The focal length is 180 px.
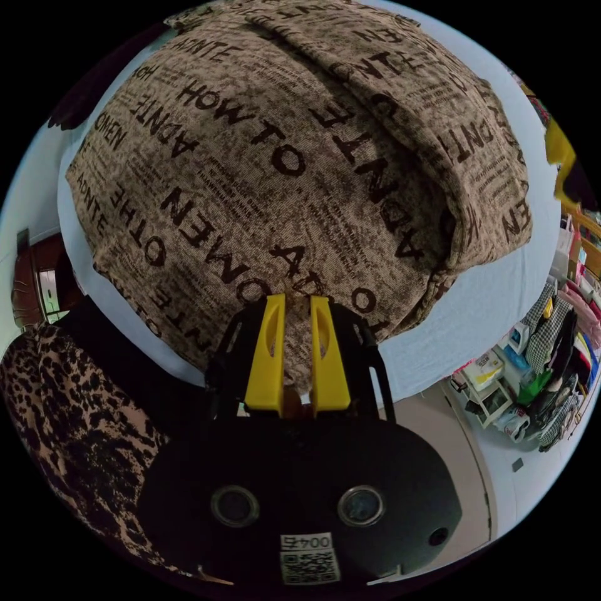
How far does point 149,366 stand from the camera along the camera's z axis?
26.4 cm

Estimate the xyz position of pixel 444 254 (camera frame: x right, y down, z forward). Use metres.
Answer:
(0.152, -0.052, 0.144)

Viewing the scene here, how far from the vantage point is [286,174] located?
12.3 cm

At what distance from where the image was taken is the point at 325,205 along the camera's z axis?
13.5cm

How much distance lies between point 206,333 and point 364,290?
196 mm

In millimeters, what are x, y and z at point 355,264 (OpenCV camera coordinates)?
(52, -37, 159)

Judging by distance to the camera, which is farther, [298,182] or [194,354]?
[194,354]

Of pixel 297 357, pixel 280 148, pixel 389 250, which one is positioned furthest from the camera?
pixel 297 357

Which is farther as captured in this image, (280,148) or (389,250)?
(389,250)

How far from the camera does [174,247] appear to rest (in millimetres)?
152

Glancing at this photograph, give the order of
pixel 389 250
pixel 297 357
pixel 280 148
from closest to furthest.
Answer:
pixel 280 148
pixel 389 250
pixel 297 357

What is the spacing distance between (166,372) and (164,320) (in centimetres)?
17.1

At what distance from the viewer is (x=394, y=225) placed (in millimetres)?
139

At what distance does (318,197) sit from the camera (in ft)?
0.434

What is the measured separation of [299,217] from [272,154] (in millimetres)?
61

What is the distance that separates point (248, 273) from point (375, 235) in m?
0.125

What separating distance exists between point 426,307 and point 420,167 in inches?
5.69

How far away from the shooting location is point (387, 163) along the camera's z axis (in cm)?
11.2

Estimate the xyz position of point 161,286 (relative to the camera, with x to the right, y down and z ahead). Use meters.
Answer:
(-0.171, -0.022, 0.173)

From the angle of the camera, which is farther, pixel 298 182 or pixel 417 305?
pixel 417 305

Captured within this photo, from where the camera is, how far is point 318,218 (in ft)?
0.462

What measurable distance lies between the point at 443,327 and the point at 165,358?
0.450 metres

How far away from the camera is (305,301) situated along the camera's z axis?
0.180 metres
